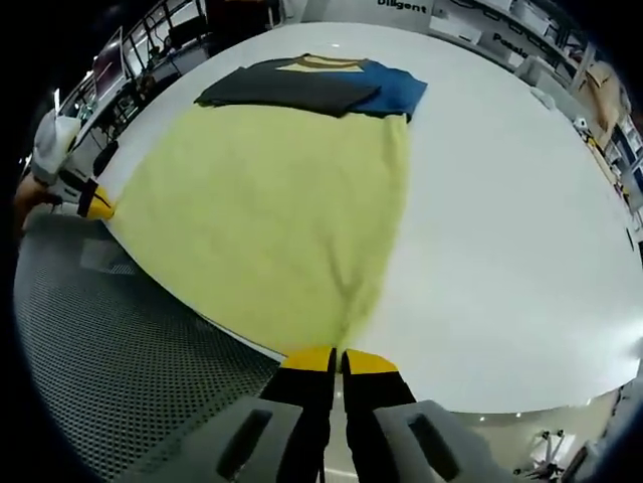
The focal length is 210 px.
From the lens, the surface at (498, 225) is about 144 mm away.
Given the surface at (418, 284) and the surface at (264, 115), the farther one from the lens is the surface at (264, 115).
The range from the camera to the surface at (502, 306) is 121 mm.
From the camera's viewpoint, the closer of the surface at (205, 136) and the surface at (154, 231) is the surface at (154, 231).
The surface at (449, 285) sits 130 mm from the camera.
